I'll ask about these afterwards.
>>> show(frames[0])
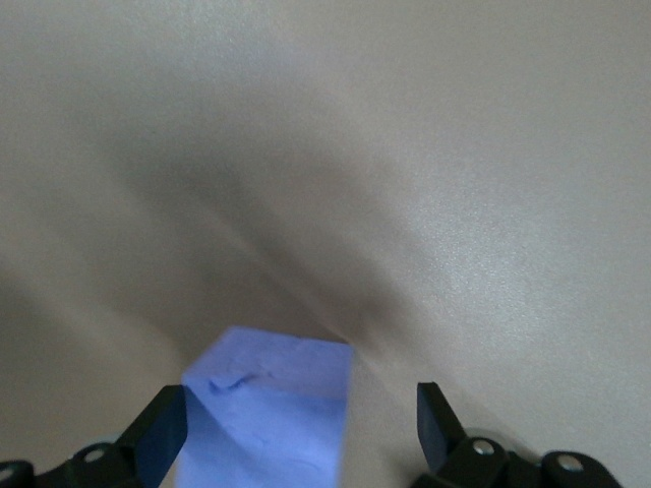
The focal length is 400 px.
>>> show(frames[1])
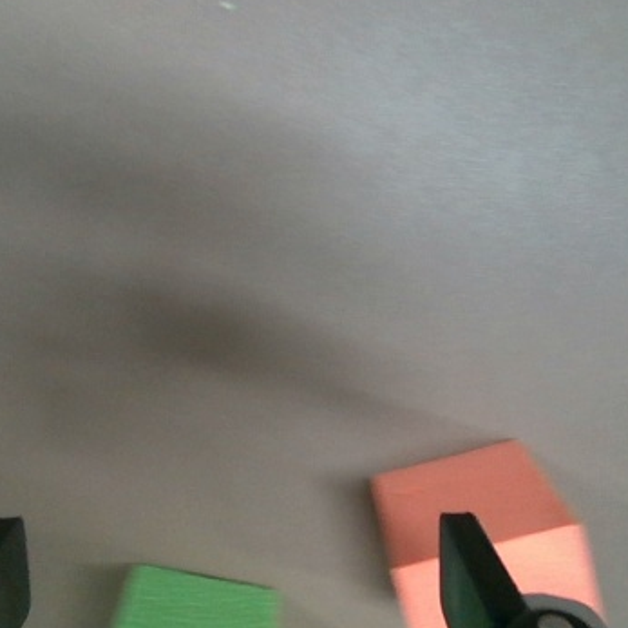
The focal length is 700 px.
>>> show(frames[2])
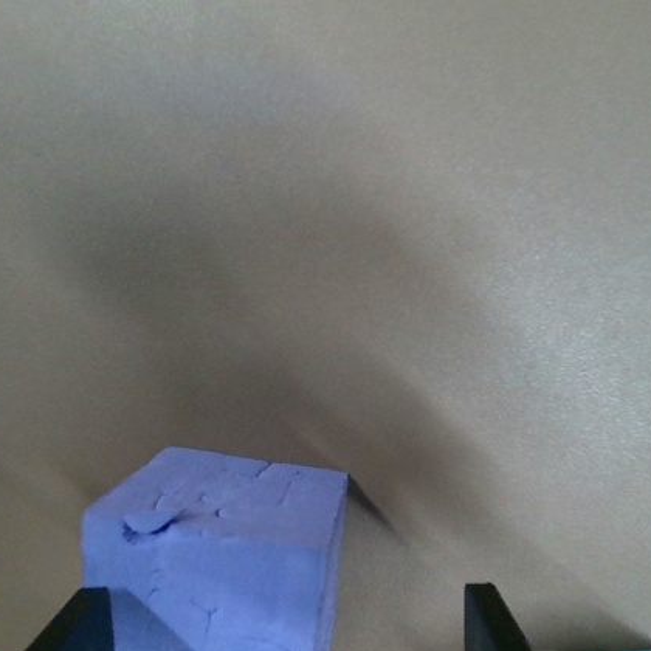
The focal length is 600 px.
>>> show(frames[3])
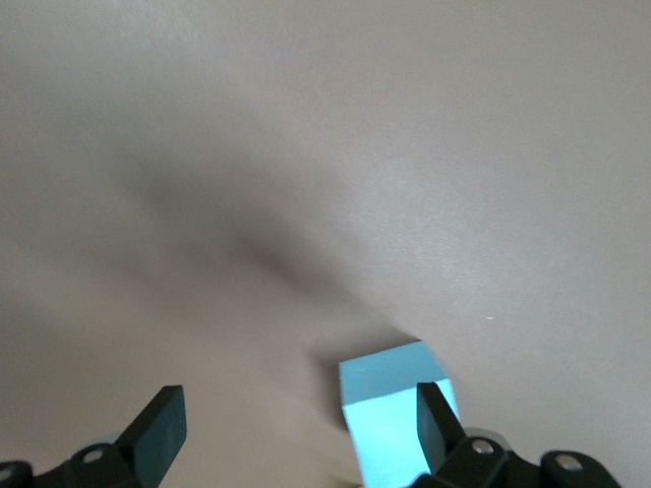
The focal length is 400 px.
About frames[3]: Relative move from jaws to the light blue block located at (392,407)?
Your fingertips get to the light blue block located at (392,407) if you move the hand 0.046 m to the right, 0.034 m down and 0.046 m forward.
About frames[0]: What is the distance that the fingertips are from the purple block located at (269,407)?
The distance separating the purple block located at (269,407) from the fingertips is 0.032 m.
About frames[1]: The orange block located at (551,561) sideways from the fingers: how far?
Measured sideways from the fingers, the position of the orange block located at (551,561) is 0.091 m to the right.
